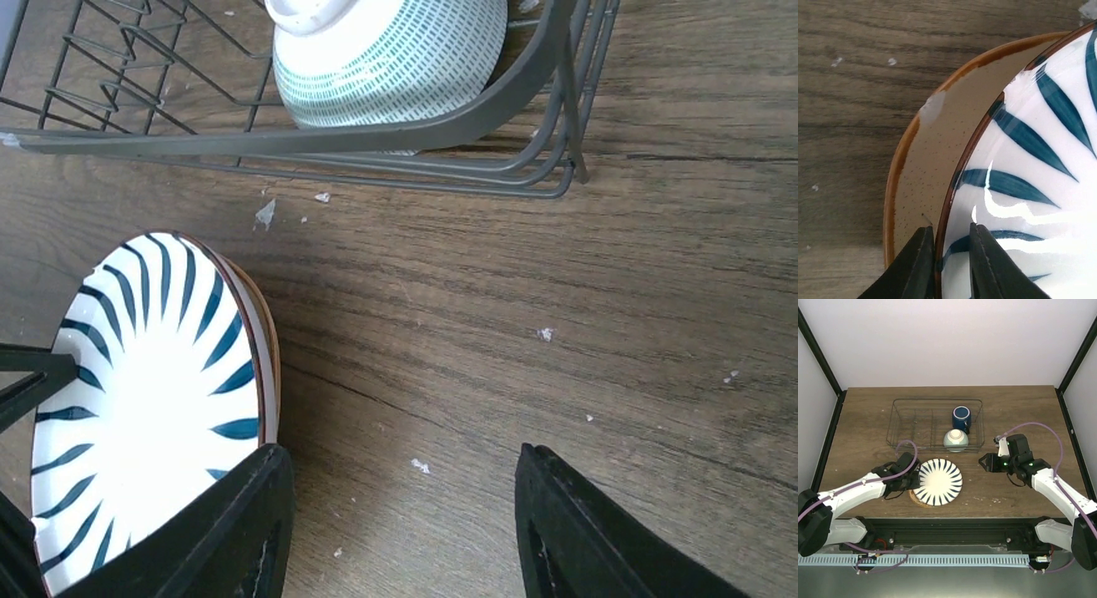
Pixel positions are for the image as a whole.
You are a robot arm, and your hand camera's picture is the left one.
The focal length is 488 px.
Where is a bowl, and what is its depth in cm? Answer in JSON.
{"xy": [399, 61], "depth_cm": 18.0}
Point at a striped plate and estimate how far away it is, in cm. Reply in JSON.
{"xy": [150, 386], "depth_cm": 25.7}
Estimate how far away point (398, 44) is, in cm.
17.8
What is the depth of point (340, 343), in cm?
24.4
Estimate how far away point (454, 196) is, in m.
0.225
